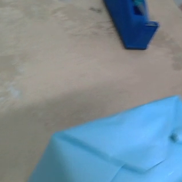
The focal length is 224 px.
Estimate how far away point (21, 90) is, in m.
0.326
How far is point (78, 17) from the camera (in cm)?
45.0
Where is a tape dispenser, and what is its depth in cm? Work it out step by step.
Position in the image: (130, 15)
Edges: (113, 21), (146, 6)
Size in pixels = √((146 - 113)² + (21 - 6)²) = 36 px
Actual size ≈ 7.8 cm
Depth = focal length × actual size / size in pixels = 224 × 7.8 / 36 = 48.5 cm
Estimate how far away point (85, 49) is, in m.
0.420
